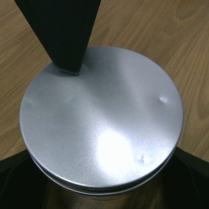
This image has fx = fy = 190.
How far must the fingertips go to be at the silver lid at 101,120?
1. 6.2 cm
2. 3.1 cm
Answer:
1. 6.2 cm
